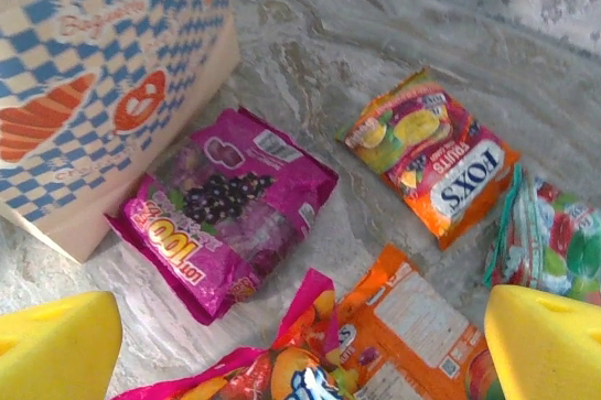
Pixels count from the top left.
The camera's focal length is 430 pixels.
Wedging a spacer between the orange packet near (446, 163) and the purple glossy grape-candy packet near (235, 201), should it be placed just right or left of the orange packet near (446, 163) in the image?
Left.
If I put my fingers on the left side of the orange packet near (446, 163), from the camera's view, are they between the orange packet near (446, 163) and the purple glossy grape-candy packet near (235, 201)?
Yes.
